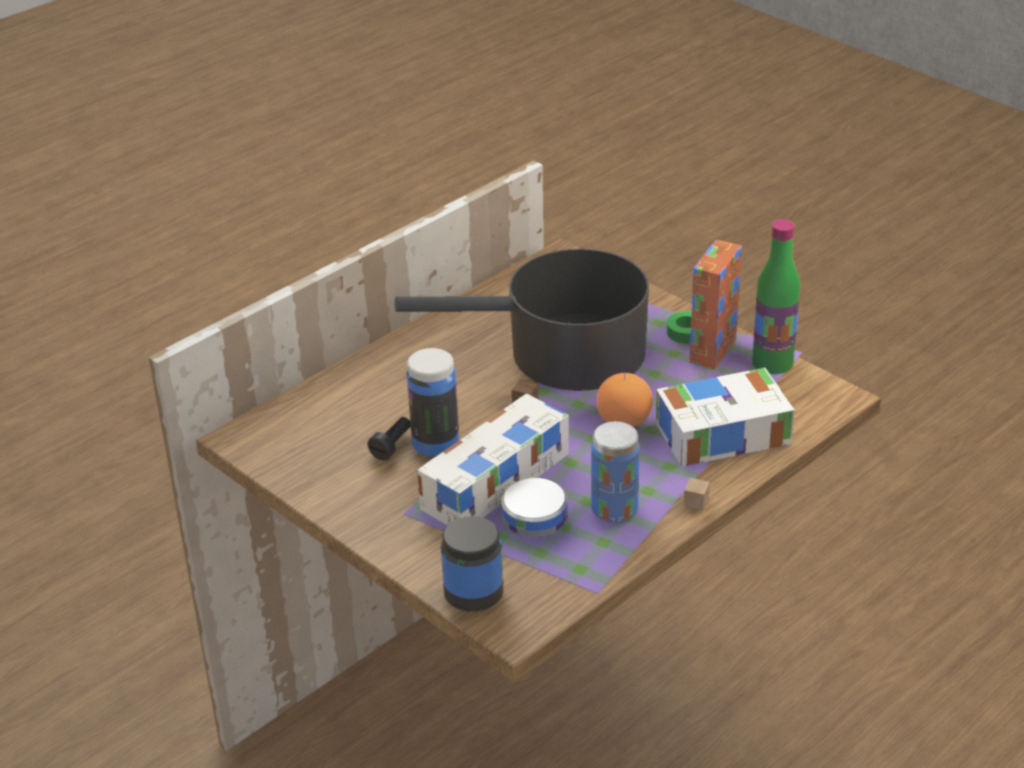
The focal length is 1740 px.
### How far are pixel column 430, row 456 and the bolt at pixel column 387, row 439 from each other, in meters?
Approximately 0.06 metres.

### Pick the farther one: pixel column 590, row 690 or pixel column 615, row 506.
Pixel column 590, row 690.

### need distance pixel column 811, row 293 to the box at pixel column 724, row 417
(Unit: meters)
Approximately 1.60 metres.

### So how far away from us is pixel column 811, row 293 in this picture, in meters?
Approximately 3.86 metres.

### I'd like to know which is nearer the camera: the bolt at pixel column 387, row 439 or pixel column 24, row 202.
The bolt at pixel column 387, row 439.

### Need the farther of pixel column 455, row 529 and pixel column 323, row 431 from the camera.
Pixel column 323, row 431.

### Straight-line distance, pixel column 24, row 202 to pixel column 323, row 431, in meters?
Approximately 2.14 metres.

### Estimate depth: pixel column 430, row 456. (Unit: meters)
Approximately 2.36 metres.

